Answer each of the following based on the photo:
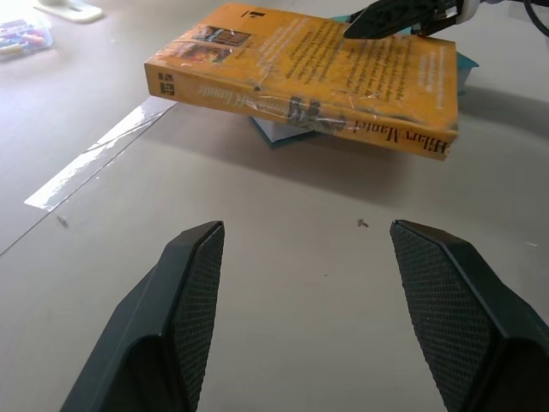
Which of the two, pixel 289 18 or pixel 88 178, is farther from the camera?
pixel 289 18

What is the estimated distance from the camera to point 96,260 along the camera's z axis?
213mm

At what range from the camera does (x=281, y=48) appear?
292 millimetres

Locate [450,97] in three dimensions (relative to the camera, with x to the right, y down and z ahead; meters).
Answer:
(0.132, -0.083, 0.251)

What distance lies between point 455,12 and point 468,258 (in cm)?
32.3

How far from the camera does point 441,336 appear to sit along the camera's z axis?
0.242 ft

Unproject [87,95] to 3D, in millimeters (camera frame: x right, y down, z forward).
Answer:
(-188, -113, 334)

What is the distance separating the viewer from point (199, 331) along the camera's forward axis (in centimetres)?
7.3

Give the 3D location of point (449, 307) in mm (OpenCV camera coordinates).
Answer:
(37, 21, 71)

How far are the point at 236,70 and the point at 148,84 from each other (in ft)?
0.245

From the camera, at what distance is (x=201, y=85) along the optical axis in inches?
10.20

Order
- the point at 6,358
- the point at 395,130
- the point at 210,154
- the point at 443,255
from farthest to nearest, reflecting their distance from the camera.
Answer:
the point at 210,154 → the point at 395,130 → the point at 6,358 → the point at 443,255

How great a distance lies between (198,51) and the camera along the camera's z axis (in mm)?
281

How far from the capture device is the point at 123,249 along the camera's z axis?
220mm

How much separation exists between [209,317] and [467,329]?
5.6 centimetres

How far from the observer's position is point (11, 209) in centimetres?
23.4

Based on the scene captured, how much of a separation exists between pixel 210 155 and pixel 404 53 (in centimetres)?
19.2

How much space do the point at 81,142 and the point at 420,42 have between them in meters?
0.317

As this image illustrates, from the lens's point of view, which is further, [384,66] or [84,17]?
[84,17]

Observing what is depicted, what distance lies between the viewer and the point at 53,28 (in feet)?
1.410

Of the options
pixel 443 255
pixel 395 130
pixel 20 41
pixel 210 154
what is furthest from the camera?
pixel 20 41

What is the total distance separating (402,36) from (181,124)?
8.85 inches

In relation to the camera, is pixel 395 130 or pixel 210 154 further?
pixel 210 154
